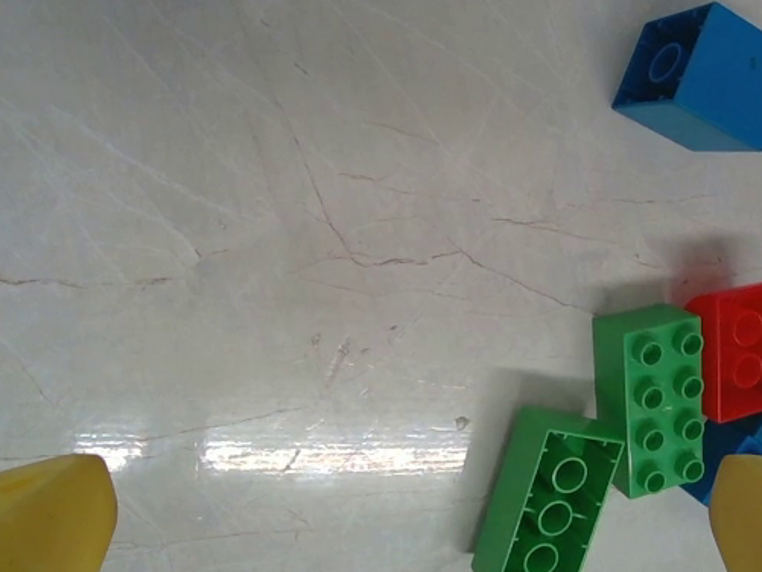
Q: If the photo is rotated 90 degrees clockwise, which ends up farther left: the green brick near (563, 457) or the blue lego near (709, 81)?
a) the blue lego
b) the green brick
A: b)
Q: Placing a thin print of this photo face up on a lightbox and looking down, which side would the blue lego near (709, 81) appear on: right or left?
a) right
b) left
A: a)
Q: In the camera image, the green brick near (563, 457) is absent from which side of the blue lego near (709, 81): left or right?
a) right
b) left
A: a)
